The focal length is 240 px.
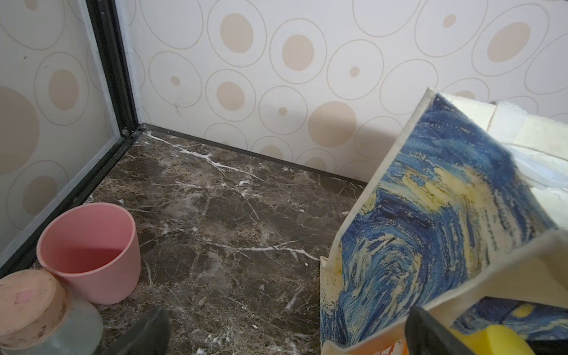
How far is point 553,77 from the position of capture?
43.3 centimetres

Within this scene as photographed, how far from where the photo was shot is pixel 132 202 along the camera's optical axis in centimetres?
39.6

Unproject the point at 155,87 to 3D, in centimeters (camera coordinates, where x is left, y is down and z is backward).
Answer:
(26.4, -17.3, -50.4)

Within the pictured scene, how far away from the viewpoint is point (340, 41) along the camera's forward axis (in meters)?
0.426

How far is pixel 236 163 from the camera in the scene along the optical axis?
0.515 metres

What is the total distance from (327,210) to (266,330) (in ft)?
0.793

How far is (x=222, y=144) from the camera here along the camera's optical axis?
578mm

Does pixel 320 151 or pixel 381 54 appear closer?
pixel 381 54

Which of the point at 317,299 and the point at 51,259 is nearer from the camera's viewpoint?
the point at 51,259

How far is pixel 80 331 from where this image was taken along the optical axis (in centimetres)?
23.4

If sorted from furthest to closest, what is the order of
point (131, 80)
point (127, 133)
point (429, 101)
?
point (127, 133) → point (131, 80) → point (429, 101)

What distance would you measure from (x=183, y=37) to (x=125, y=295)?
39.6 cm

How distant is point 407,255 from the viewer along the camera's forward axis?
20.2cm

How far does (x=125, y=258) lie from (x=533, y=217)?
312mm

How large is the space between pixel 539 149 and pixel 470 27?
0.270m

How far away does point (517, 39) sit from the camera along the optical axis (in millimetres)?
402

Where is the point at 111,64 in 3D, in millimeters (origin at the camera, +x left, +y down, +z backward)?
(314, -192, -449)
